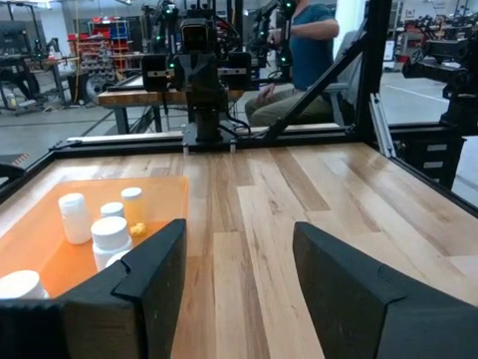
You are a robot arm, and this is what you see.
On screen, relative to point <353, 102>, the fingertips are lower.
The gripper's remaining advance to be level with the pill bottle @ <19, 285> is 11.3 cm.
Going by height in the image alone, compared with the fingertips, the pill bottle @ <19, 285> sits lower.
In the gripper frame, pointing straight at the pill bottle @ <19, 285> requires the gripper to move down.
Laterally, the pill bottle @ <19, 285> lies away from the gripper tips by 16.6 cm to the left.
